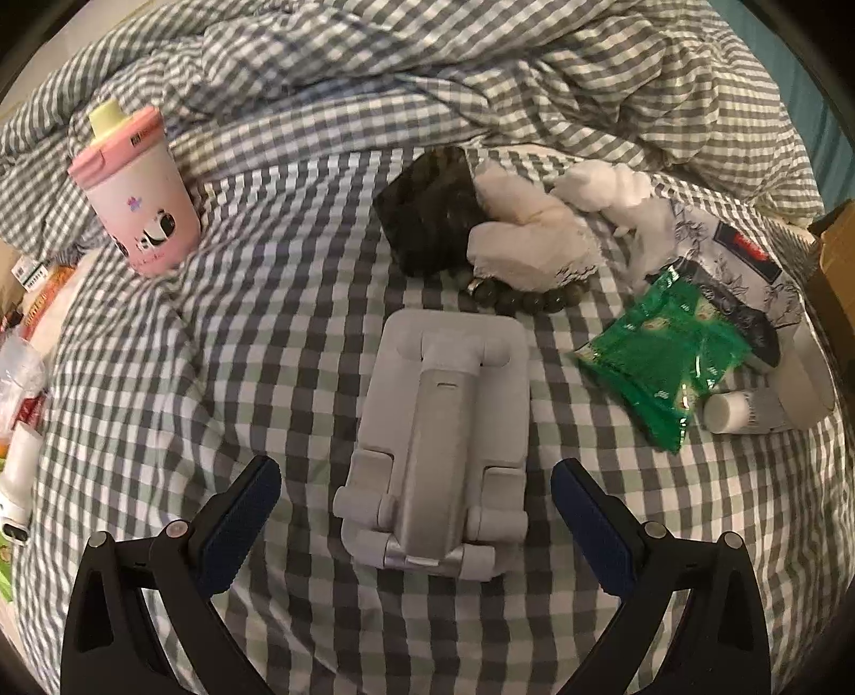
> Is the breadth of the grey stand at column 444, row 428 smaller than 4 cm?
no
> Depth of the bed at column 187, row 375 from the viewer? (in centimetres) Number only.
14
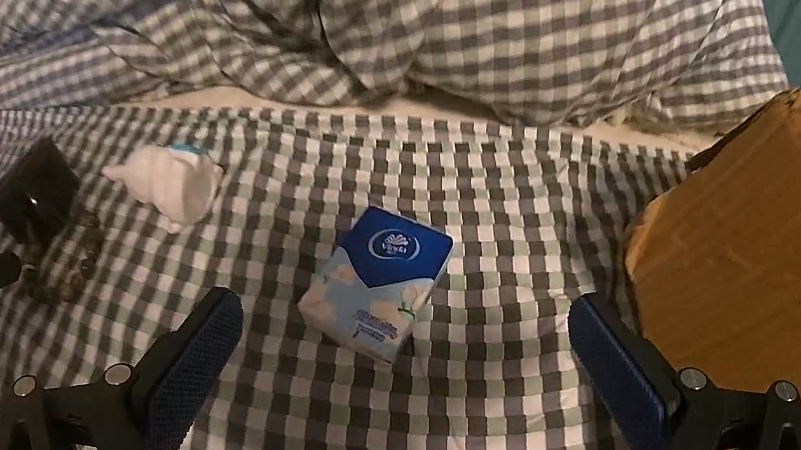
> Is the breadth of the tissue pack at column 376, row 285 smaller than 10 cm?
yes
> Depth of the tissue pack at column 376, row 285 from the viewer? (in centimetres) Number only.
18
